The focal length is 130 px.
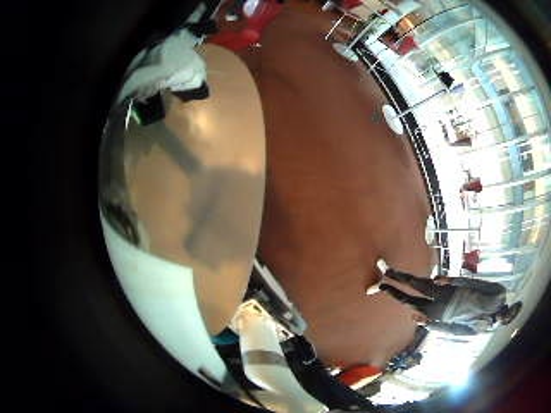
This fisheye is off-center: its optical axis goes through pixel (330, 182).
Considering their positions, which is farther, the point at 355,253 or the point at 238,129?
the point at 355,253

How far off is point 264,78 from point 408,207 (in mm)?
2613

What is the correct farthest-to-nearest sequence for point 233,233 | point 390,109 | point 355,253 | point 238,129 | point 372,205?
1. point 390,109
2. point 372,205
3. point 355,253
4. point 238,129
5. point 233,233

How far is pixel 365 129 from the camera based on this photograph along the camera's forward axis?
1.628m

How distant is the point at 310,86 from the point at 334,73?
0.652 meters

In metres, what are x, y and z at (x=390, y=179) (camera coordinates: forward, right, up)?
(1.709, 0.826, 0.030)

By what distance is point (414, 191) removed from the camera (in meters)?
2.055

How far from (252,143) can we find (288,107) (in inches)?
45.01

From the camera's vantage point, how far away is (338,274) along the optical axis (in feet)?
3.535

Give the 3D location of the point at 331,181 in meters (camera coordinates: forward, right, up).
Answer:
(1.222, 0.005, 0.004)

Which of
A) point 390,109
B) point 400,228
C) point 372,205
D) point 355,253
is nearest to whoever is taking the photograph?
point 355,253

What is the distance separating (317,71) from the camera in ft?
4.593

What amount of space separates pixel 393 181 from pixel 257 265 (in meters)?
1.822

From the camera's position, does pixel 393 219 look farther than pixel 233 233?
Yes

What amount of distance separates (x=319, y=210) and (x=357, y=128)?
1.117 meters

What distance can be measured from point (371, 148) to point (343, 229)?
106.1 cm

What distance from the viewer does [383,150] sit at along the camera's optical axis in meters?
1.746

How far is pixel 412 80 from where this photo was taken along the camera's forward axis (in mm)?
1743

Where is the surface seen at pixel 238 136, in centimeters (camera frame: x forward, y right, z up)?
(19.7, -16.9, 8.3)

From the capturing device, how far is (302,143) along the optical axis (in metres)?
1.130

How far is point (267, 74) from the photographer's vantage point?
1.036m

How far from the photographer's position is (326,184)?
3.900ft

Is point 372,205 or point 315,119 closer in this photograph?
point 315,119
